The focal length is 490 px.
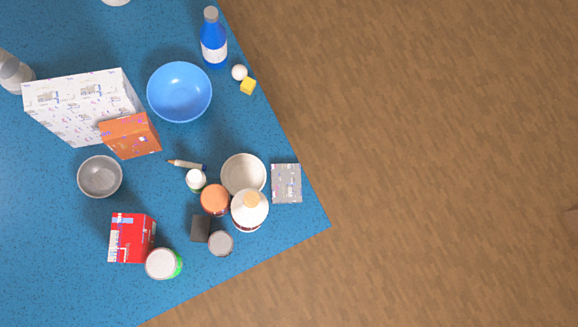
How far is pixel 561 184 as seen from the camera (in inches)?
82.96

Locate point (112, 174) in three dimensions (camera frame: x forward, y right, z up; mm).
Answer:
(1154, -414, -26)

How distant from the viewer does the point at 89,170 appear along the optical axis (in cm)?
114.1

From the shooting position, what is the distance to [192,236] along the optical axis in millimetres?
1096

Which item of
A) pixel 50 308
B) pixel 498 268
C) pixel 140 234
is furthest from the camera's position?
pixel 498 268

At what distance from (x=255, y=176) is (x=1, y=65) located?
598 mm

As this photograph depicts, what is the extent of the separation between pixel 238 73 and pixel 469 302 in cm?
137.4

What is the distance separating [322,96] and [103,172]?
3.705 ft

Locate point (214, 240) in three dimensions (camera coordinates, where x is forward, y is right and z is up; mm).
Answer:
(1020, -155, -159)

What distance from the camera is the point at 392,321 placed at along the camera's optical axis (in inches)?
75.32

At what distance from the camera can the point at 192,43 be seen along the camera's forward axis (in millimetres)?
1247

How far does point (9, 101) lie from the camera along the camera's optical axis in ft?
3.83

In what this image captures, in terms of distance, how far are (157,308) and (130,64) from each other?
592 millimetres

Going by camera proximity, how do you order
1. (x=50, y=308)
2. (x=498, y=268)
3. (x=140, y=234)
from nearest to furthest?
(x=140, y=234)
(x=50, y=308)
(x=498, y=268)

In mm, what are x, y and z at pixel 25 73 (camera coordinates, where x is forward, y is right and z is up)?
(1150, -617, 211)

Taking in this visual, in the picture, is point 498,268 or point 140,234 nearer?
point 140,234

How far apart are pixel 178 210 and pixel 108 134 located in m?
0.26

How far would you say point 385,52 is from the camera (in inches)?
84.55

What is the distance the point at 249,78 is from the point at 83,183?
0.46 meters

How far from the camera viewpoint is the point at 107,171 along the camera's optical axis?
3.787ft

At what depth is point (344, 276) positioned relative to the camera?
192.9 cm

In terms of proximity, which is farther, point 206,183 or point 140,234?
point 206,183

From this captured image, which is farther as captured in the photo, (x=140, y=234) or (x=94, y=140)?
(x=94, y=140)
